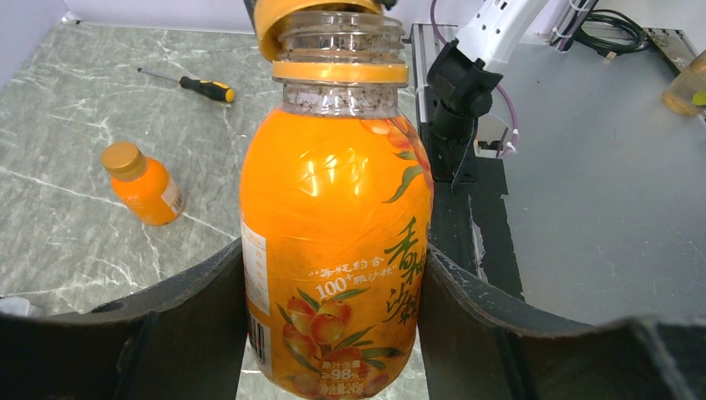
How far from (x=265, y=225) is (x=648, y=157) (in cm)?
70.7

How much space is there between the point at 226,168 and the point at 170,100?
0.185 m

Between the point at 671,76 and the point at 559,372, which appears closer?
the point at 559,372

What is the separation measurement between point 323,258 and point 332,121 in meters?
0.036

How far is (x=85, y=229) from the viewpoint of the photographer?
0.477 m

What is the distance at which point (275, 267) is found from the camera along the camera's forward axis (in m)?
0.101

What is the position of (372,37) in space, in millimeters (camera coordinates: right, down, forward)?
(5, -43, 93)

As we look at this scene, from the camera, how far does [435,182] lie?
537 millimetres

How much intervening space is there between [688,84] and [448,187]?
0.477 meters

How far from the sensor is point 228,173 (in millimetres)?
533

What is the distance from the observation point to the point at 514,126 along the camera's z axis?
59.7cm

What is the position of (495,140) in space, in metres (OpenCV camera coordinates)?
(0.233, -0.100, 0.581)

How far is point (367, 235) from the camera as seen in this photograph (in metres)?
0.095

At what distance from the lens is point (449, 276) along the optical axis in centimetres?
10.1

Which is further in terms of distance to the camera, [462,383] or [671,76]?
[671,76]

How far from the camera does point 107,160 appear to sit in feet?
1.293

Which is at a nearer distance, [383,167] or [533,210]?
[383,167]

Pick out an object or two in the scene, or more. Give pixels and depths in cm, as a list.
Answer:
- cap [270,29]: 10.1 cm
- screwdriver [187,83]: 60.5 cm
- bottle [333,217]: 9.2 cm
